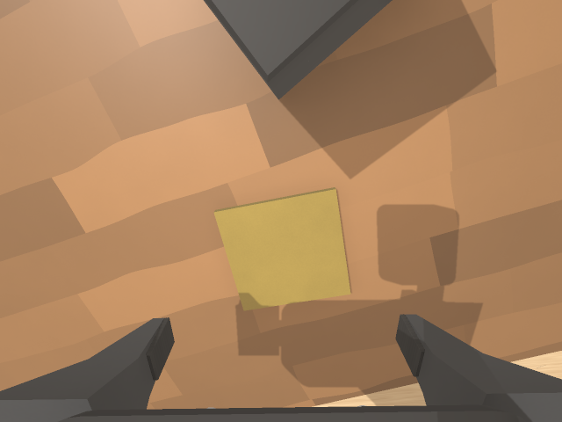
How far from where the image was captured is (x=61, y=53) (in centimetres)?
13.4

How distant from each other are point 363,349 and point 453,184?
12.6cm

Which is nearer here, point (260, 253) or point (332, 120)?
point (332, 120)

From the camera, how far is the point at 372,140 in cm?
14.5

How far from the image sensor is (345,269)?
6.59 inches

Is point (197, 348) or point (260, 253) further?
point (197, 348)

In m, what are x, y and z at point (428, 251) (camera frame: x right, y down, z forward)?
(0.090, 0.025, 0.167)

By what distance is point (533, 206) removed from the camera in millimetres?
156

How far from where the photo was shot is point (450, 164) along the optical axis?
0.15 metres

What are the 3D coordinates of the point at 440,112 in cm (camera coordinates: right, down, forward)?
(8.1, -5.0, 14.0)

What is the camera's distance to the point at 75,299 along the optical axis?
0.18 m

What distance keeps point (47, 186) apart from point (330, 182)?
0.530 feet

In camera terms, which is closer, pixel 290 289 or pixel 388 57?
pixel 388 57

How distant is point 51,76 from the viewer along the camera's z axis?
0.451 feet

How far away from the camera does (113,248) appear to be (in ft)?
0.56

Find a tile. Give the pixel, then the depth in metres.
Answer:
(285, 249), 0.163 metres

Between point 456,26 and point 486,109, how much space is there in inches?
1.67

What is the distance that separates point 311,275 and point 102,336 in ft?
0.51
